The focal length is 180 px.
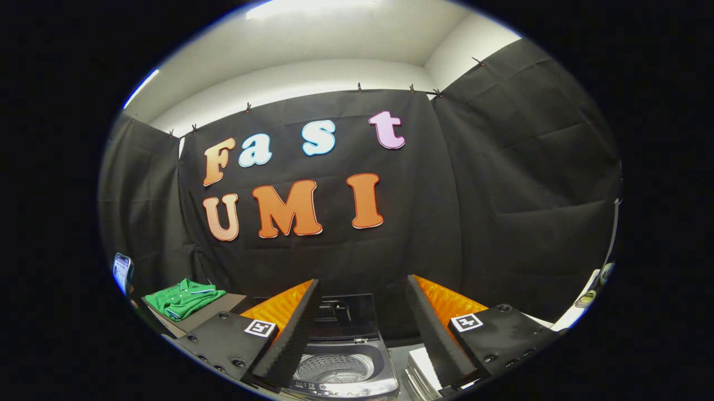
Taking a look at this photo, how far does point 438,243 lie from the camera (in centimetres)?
95.5

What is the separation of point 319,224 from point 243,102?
134.6 cm

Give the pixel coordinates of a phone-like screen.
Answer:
(122, 272)

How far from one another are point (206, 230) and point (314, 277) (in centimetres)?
86.5

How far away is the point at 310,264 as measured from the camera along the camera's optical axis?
93.0 cm

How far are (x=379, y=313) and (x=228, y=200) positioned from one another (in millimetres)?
1229

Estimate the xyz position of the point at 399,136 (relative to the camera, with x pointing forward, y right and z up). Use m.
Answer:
(1.004, 0.225, 0.498)

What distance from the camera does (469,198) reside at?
3.013ft

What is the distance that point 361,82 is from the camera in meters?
1.087

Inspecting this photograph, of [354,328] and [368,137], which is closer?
[354,328]

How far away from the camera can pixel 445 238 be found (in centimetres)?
95.6

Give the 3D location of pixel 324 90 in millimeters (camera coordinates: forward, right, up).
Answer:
(1058, -274, 997)

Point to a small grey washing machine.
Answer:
[346,368]

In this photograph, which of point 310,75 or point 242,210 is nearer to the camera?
point 242,210

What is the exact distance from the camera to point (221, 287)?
94.2 centimetres

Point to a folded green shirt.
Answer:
[182, 298]

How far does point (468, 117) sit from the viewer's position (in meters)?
0.870

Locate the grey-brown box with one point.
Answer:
(215,311)

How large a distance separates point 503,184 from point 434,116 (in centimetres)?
70.3

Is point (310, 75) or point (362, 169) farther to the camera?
point (310, 75)

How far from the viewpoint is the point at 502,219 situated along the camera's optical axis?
2.465 ft
